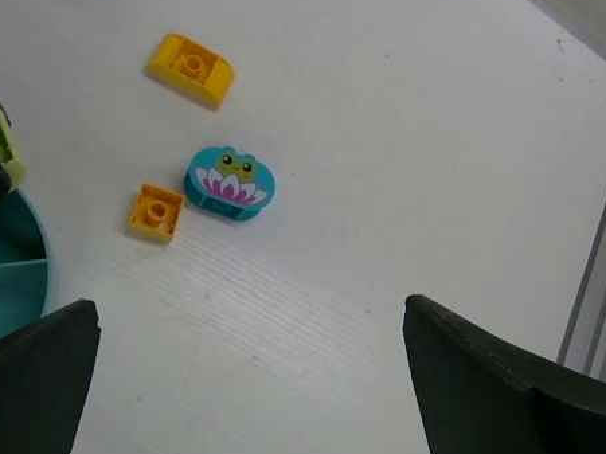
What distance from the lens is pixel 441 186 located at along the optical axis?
47.7 centimetres

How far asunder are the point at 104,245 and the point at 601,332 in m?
0.459

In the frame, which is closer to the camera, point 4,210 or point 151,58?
point 4,210

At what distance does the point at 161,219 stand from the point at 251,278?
8.1 cm

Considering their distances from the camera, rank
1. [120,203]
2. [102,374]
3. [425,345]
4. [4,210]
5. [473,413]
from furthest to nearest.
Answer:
[120,203]
[102,374]
[4,210]
[425,345]
[473,413]

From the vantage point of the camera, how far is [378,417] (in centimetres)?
40.4

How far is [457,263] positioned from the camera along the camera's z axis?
1.520ft

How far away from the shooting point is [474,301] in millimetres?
461

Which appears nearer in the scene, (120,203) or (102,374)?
(102,374)

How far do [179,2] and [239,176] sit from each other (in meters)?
0.166

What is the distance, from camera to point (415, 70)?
0.499 meters

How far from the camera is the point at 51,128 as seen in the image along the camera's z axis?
370mm

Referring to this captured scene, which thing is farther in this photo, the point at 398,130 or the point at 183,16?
the point at 398,130

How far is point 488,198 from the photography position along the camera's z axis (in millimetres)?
493

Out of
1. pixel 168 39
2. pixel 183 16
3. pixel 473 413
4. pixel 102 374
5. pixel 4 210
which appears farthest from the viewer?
pixel 183 16

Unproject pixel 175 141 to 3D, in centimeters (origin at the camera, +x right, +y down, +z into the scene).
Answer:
(-9.7, -6.5, 40.0)

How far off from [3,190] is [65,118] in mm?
163

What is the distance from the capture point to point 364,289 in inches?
16.78

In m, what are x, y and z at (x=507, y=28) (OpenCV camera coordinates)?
(0.206, -0.201, 0.555)

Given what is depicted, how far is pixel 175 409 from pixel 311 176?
0.205 meters

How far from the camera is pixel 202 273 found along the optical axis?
1.257 feet

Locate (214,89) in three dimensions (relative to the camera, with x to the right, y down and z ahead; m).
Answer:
(-0.067, -0.104, 0.400)
